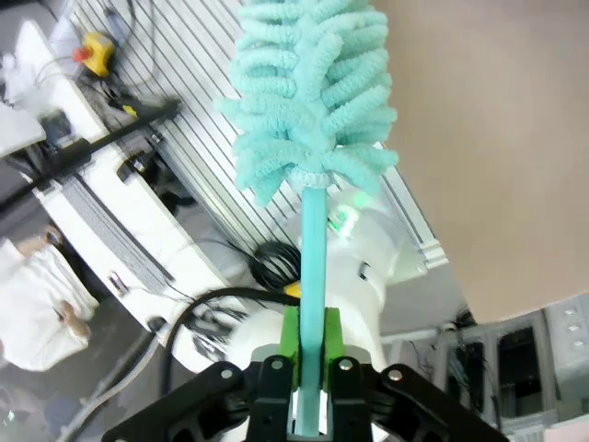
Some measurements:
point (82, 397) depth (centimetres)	154.5
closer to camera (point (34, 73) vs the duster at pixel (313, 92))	duster at pixel (313, 92)
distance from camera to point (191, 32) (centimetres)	54.7
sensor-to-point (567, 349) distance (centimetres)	105.3
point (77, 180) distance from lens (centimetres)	76.8
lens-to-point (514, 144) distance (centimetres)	33.8
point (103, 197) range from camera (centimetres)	77.1
